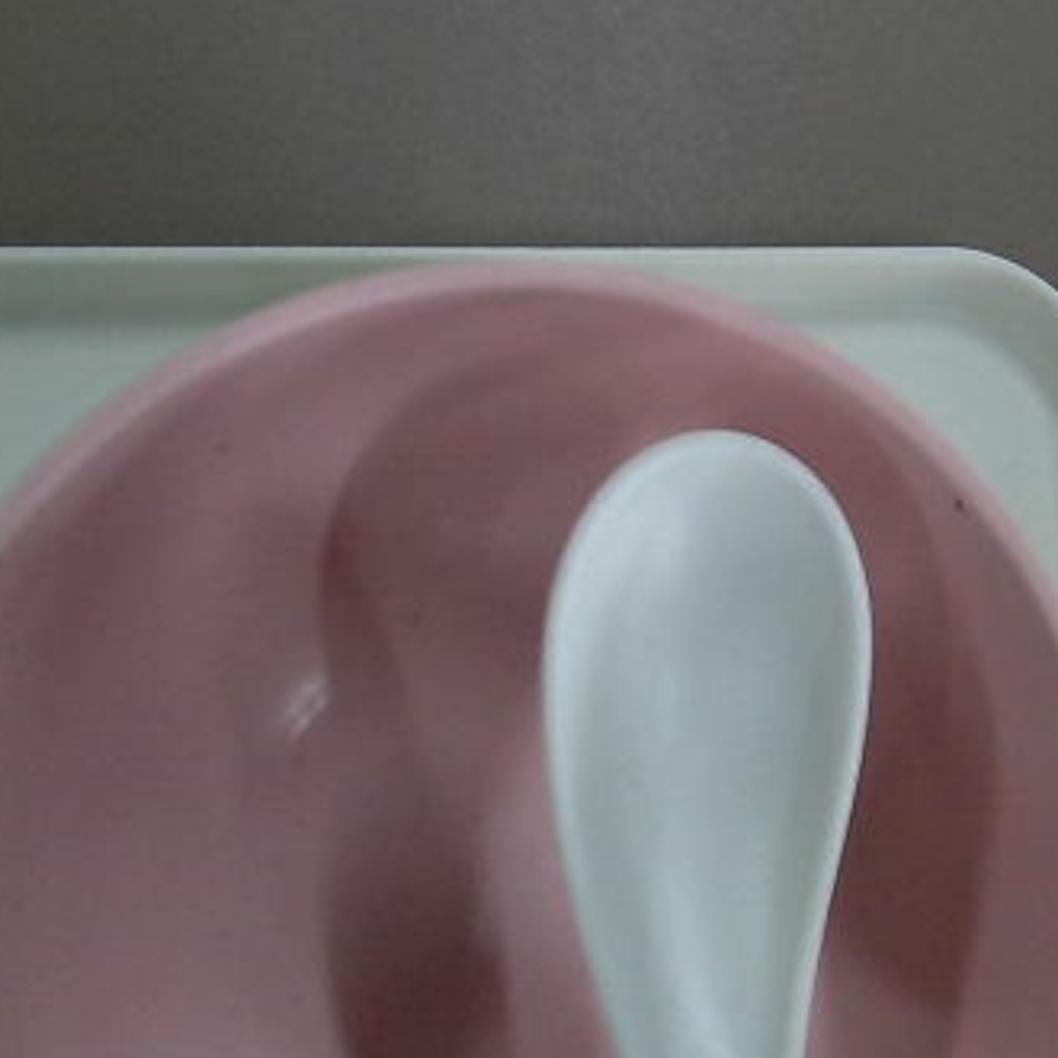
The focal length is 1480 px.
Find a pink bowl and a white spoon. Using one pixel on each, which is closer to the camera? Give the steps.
Pink bowl: pixel (219, 1024), depth ≈ 19.1 cm
White spoon: pixel (710, 607), depth ≈ 16.1 cm
Depths: 16.1 < 19.1
Answer: white spoon
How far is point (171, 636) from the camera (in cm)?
18.1
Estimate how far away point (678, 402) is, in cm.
18.2
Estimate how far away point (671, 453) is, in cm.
16.3
